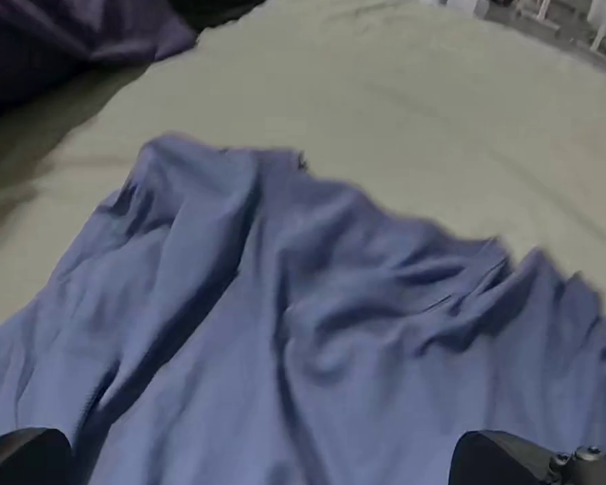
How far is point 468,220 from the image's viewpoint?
1.006 feet

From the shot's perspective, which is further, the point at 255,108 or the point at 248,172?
the point at 255,108

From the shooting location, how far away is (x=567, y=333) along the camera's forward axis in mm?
243

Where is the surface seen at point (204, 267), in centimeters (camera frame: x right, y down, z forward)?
(-5.9, 1.5, 23.1)

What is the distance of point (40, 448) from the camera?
6.7cm

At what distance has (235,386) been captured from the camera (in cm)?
19.9

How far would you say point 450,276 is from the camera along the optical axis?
260 mm

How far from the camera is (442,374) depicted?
21.8 centimetres

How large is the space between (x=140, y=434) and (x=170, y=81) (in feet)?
1.229

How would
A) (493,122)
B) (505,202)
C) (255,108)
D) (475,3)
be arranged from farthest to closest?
1. (475,3)
2. (493,122)
3. (255,108)
4. (505,202)

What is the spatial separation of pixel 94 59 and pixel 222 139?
19.9 cm

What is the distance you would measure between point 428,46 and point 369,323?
1.728 feet

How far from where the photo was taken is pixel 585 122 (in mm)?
495

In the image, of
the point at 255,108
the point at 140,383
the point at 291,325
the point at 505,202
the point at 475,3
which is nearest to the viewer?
the point at 140,383

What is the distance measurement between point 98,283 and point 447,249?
0.783 ft

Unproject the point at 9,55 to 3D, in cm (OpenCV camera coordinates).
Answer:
(-28.0, -18.6, 27.8)

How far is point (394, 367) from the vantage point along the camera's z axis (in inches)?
8.58

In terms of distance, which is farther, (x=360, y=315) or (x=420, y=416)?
(x=360, y=315)

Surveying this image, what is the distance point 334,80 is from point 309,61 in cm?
5.9

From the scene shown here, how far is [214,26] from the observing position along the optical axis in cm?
52.6

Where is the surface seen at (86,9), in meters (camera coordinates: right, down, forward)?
(-0.243, -0.274, 0.352)

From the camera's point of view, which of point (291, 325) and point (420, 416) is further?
point (291, 325)

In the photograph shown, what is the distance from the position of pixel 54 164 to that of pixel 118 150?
2.44 inches
